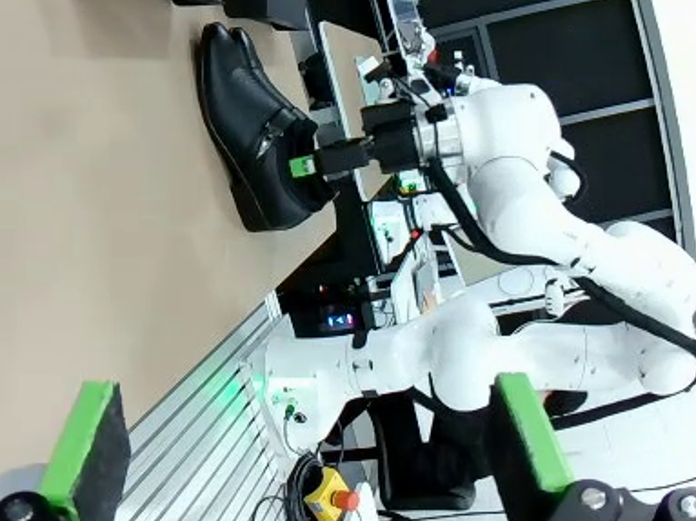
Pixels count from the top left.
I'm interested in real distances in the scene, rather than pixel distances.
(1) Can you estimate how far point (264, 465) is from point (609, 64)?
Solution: 4.17 m
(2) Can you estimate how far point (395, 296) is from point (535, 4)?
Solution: 2.86 m
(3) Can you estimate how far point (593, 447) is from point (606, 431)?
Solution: 0.16 m
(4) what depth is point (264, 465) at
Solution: 1.05 m
